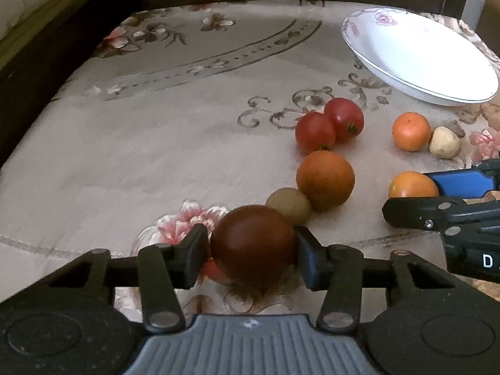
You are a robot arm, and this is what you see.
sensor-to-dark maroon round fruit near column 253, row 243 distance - 11.7 centimetres
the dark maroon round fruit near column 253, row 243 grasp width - 3.5 centimetres
